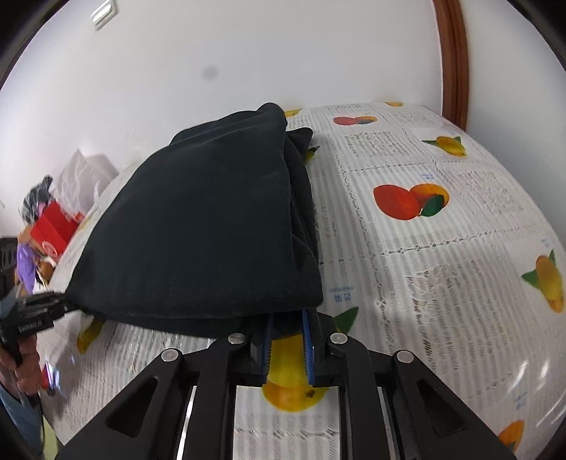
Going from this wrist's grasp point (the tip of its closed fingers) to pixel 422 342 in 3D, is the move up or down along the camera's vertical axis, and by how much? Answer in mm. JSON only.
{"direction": "down", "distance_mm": 26}

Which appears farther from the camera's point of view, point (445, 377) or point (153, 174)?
point (153, 174)

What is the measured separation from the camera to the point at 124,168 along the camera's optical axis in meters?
0.543

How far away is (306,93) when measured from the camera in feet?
1.368

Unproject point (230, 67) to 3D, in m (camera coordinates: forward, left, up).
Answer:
(0.364, 0.128, 0.390)

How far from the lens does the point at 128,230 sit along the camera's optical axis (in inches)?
5.67

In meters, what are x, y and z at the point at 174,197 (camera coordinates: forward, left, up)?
(0.143, 0.082, 0.032)

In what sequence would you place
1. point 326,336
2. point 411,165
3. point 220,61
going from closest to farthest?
1. point 326,336
2. point 411,165
3. point 220,61

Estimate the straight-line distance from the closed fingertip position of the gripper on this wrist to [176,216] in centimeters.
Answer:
9.2

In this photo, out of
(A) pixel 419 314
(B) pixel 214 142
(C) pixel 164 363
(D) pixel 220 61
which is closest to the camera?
(C) pixel 164 363

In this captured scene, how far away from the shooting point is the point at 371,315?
0.427ft

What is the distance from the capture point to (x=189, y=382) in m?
0.061

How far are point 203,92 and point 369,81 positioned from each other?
1.271 feet

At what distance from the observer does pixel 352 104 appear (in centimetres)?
41.2

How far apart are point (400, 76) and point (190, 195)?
534 millimetres

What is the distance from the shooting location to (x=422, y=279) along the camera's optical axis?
0.136 metres

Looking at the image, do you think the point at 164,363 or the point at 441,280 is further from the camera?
the point at 441,280

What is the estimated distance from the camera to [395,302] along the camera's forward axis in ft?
0.431

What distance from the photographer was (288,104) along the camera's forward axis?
1.436 feet

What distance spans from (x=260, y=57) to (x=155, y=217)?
1.442 feet

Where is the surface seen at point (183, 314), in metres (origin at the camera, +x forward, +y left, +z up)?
(0.099, 0.053, -0.037)

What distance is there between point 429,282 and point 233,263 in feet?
0.434

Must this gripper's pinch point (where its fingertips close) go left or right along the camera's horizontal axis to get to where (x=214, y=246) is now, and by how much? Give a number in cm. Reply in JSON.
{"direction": "left", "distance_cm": 4.0}

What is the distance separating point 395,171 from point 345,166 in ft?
0.198

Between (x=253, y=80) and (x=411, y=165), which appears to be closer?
(x=411, y=165)

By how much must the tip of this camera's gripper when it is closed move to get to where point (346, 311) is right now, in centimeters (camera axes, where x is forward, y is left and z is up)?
(0.8, -3.8, -0.9)

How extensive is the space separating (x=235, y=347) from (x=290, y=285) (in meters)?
0.034
